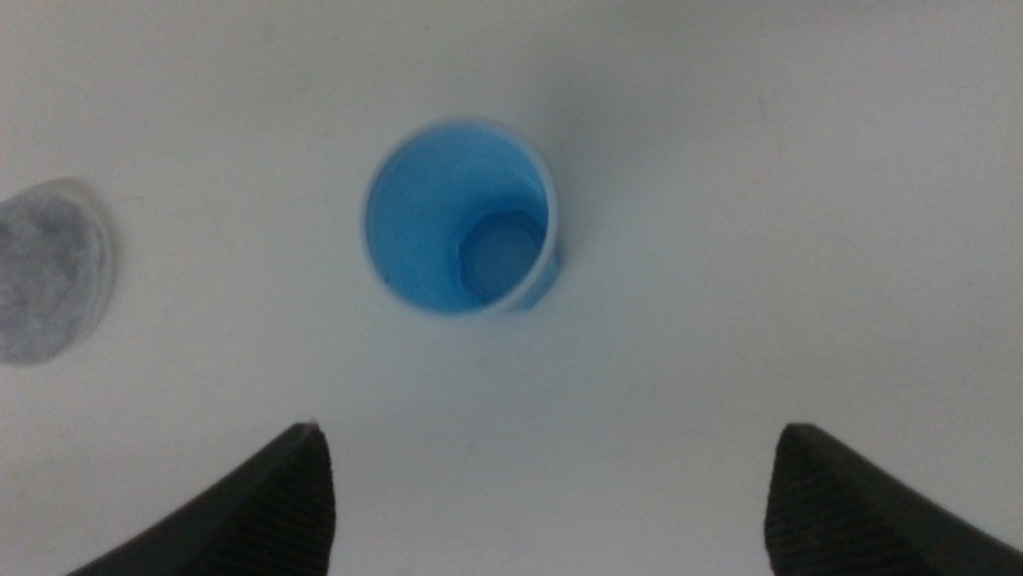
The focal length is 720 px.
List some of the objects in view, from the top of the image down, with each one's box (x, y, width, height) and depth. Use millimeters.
- blue plastic cup: [364, 120, 195, 194]; 309 mm
- gray round disc: [0, 179, 113, 186]; 373 mm

